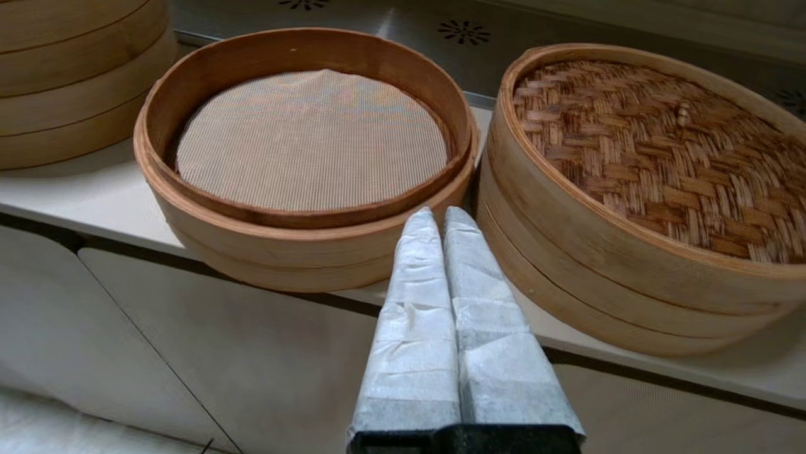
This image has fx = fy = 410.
Width across the shallow steamer basket at x=292, y=251, please.
[1] 52.4 cm [2] 25.1 cm [3] 12.1 cm [4] 5.8 cm
=> 2
